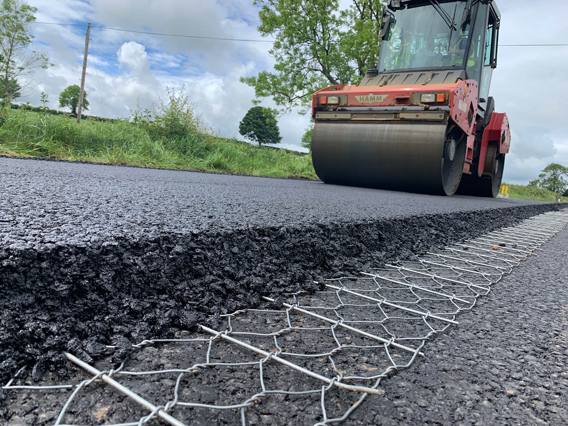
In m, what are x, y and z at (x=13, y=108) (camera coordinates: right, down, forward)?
(-4.87, -1.88, 6.96)

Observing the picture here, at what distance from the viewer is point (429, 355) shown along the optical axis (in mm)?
1140

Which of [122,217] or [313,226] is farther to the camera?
[313,226]

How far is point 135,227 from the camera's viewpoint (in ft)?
4.67

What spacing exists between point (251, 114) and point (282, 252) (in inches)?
1899

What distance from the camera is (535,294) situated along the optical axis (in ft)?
5.94

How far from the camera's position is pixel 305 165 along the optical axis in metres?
10.9

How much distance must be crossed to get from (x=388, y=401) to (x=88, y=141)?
763 centimetres

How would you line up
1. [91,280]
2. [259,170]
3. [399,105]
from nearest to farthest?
[91,280] → [399,105] → [259,170]

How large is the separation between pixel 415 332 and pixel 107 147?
24.3 ft

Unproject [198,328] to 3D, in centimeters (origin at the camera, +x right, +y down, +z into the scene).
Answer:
(-27, 36, 121)

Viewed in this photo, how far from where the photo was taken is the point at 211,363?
3.32 ft

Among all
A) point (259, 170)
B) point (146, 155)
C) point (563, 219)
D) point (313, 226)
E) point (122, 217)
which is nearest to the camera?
point (122, 217)

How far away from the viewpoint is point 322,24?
13.3 metres

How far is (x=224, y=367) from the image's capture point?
3.30 feet

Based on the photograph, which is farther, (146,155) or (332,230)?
(146,155)

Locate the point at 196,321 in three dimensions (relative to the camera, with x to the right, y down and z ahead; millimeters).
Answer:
(-279, 343, 1226)

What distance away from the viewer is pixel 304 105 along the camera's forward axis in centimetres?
1391

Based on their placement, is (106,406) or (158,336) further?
(158,336)

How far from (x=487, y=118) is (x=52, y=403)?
7.84 metres

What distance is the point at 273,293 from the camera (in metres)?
1.54

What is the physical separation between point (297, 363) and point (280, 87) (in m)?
13.4

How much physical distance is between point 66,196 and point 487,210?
4011mm
